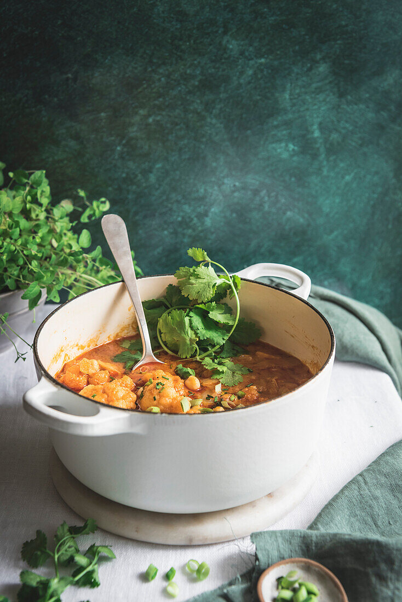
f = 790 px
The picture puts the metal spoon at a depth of 74 cm.
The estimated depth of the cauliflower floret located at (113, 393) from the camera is 63 cm.
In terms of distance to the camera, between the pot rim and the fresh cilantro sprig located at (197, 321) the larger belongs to the fresh cilantro sprig.
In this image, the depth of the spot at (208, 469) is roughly 56 cm.
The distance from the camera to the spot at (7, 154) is 96 cm.
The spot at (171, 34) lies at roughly 95 cm from the camera.
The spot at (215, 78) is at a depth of 98 cm.
